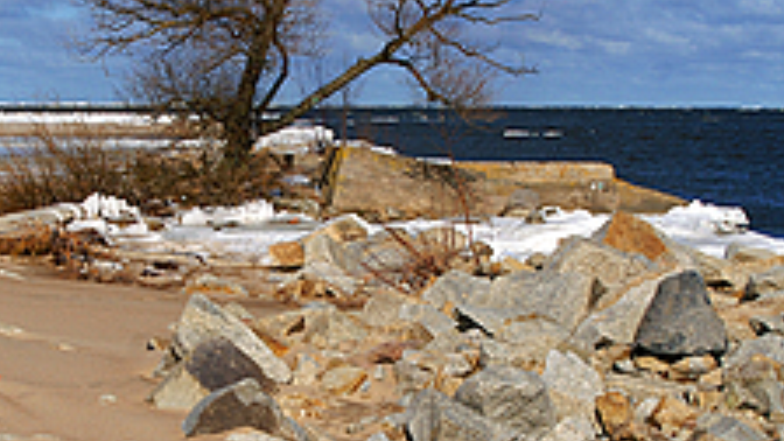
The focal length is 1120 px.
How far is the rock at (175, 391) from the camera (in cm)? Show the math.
Edge pixels: (154, 408), (190, 372)
Real size ≈ 23.4 cm
Size in the image = √((190 - 154)² + (408 - 372)²) = 51 px
Depth = focal length × real size / size in the image = 1120 × 23.4 / 51 = 513.9 cm
